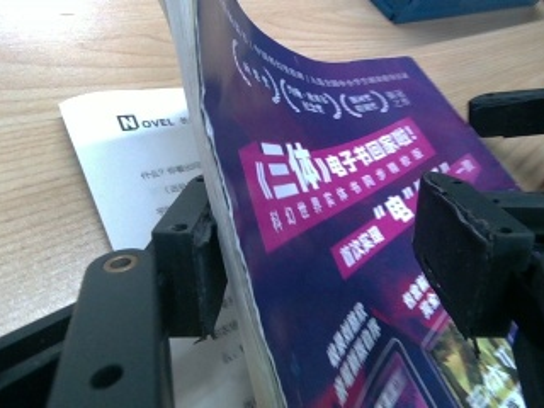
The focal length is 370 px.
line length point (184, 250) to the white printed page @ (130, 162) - 6.8 centimetres
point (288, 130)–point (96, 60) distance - 8.0 centimetres
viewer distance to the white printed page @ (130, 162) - 12.9 centimetres
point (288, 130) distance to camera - 14.1 centimetres
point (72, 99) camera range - 13.3 centimetres
